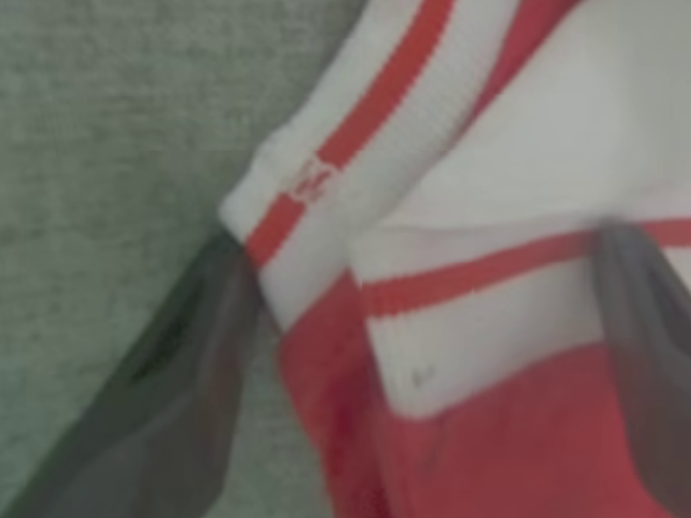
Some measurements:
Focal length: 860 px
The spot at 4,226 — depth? 3 in.
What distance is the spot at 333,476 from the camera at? 4 in.
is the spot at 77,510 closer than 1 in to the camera No.
